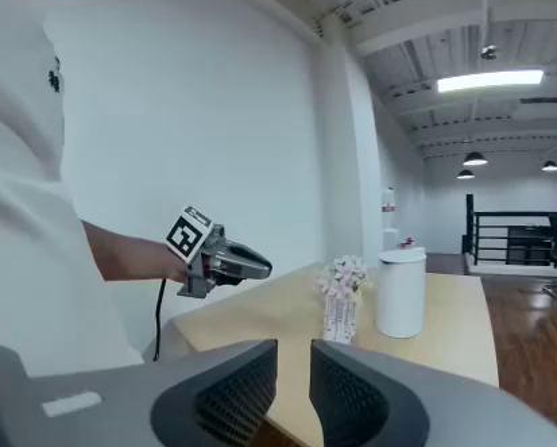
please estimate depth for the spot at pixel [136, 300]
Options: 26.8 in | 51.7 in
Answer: 26.8 in
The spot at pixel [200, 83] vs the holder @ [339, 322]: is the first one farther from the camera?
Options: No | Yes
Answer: Yes
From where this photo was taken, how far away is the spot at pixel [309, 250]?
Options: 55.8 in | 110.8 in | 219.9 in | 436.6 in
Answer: 55.8 in
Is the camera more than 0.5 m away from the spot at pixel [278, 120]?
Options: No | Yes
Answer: Yes
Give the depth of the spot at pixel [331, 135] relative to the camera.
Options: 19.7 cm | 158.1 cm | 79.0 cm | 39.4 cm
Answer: 158.1 cm
